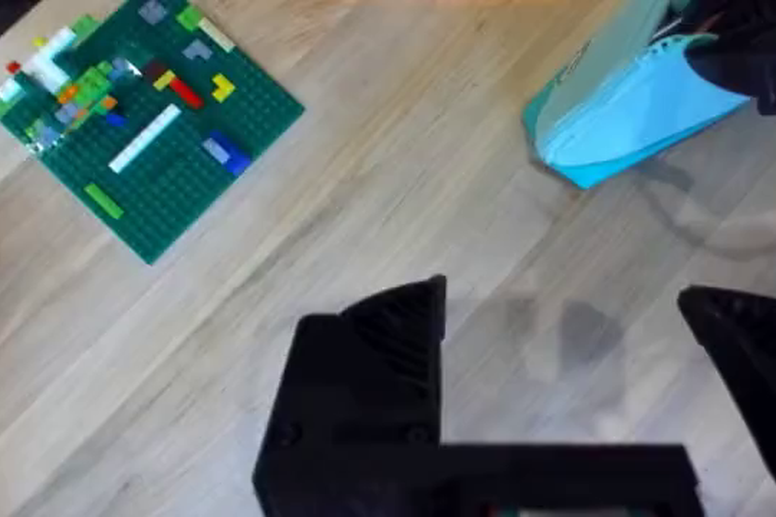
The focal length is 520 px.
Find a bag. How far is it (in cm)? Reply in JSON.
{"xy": [640, 117], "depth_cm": 34.3}
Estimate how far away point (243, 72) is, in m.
0.398
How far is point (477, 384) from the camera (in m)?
0.370
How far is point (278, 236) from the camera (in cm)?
38.4
